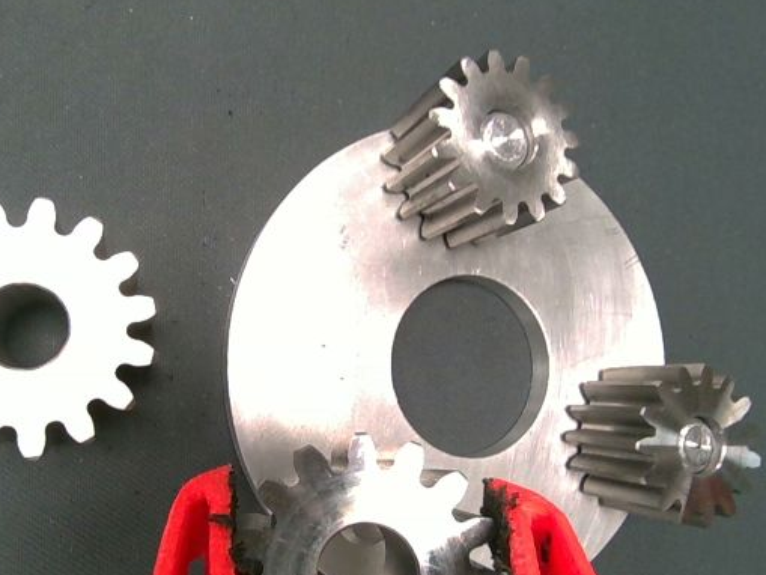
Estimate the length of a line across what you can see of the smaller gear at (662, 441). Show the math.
Actual size ≈ 3.9 cm
Endpoints: (662, 366), (662, 517)
Apparent size = 517 - 366 = 151 px
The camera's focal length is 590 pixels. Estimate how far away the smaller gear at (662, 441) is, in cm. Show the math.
Distance from the camera = focal length · actual size / apparent size = 590 · 3.9 / 151 = 15.2 cm
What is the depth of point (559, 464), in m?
0.17
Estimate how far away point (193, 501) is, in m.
0.09
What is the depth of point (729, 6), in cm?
21.5
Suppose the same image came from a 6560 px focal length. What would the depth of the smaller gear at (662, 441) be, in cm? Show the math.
Distance from the camera = focal length · actual size / apparent size = 6560 · 3.9 / 151 = 169.4 cm
